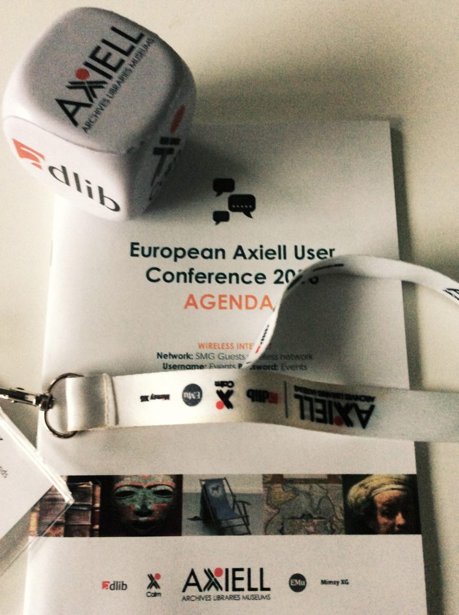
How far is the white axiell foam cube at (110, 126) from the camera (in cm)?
21.9
